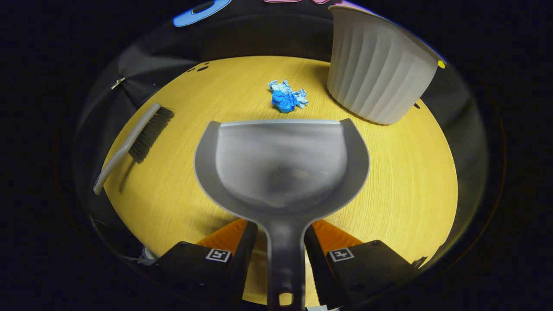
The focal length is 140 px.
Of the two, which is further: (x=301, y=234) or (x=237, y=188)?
(x=237, y=188)

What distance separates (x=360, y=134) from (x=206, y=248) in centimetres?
19.8

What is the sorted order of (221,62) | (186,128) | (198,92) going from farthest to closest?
(221,62) → (198,92) → (186,128)

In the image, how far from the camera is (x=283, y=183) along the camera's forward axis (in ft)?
0.510

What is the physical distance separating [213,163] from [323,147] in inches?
5.44

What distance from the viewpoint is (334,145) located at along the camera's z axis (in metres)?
0.167

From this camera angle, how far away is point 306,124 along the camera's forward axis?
6.70 inches

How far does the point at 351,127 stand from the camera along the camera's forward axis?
0.521 ft

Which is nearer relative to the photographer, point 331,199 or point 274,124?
point 331,199

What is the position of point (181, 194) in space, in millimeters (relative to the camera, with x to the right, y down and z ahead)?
(-134, 56, 154)

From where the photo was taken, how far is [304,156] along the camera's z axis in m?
0.164

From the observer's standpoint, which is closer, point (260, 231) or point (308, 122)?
point (260, 231)

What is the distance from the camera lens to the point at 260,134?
0.565ft

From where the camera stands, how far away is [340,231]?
0.095 meters

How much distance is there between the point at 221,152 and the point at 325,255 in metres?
0.167

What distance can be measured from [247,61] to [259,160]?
0.468 m

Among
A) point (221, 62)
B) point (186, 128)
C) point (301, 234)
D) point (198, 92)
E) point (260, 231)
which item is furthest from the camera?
point (221, 62)

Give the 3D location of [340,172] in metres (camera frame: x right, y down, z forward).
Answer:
(0.076, 0.019, 0.154)

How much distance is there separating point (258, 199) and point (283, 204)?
2.8 cm

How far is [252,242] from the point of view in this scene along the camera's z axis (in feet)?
0.315

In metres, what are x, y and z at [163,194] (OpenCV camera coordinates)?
(-0.174, 0.062, 0.152)

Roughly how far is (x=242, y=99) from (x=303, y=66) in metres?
0.257

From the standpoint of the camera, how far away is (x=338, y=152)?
163 mm
